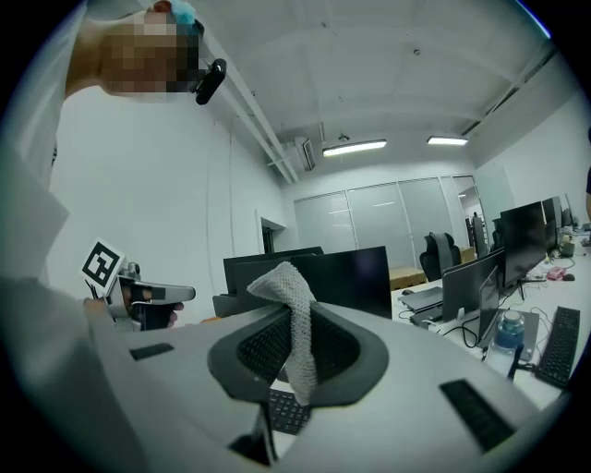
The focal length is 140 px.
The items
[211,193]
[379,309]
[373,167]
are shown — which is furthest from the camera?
[373,167]

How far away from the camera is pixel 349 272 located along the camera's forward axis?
14.67 inches

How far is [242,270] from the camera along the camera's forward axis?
50.9 centimetres

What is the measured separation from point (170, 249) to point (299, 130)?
9.765ft

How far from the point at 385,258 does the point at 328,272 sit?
0.164m

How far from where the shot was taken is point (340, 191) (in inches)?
114.98

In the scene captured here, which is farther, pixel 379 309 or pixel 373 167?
pixel 373 167

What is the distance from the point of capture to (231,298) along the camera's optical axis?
65.6cm

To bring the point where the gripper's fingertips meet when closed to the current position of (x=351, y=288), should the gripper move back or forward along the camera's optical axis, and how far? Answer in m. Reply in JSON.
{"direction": "forward", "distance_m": 0.259}

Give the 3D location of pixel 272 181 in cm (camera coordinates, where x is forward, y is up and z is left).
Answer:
(278.4, 111.6, 54.7)

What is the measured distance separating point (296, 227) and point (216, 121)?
7.748 feet

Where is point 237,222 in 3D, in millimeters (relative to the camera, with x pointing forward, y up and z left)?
(1477, 143, 680)

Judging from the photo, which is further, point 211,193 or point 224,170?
point 224,170

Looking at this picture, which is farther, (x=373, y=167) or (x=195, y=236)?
(x=373, y=167)

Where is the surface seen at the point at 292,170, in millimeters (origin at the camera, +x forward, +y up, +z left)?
(2640, 1287, 137)

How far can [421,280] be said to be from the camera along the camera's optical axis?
70.68 inches

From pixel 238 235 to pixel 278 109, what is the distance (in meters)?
2.230

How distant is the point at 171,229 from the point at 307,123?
9.377 ft

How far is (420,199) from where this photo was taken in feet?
8.052

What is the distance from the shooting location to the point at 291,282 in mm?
99

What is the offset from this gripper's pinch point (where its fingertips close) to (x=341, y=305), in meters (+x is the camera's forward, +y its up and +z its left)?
(0.263, -0.149, -0.128)

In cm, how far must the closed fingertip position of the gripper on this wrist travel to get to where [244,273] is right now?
45.5

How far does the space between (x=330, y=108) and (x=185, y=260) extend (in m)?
2.993

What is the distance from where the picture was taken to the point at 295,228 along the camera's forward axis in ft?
10.053

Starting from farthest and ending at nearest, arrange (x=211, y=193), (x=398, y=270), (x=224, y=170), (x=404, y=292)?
(x=398, y=270)
(x=224, y=170)
(x=211, y=193)
(x=404, y=292)

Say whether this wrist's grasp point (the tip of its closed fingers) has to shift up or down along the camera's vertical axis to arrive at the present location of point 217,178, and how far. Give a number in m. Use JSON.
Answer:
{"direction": "up", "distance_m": 0.617}

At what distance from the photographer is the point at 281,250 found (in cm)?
308.6
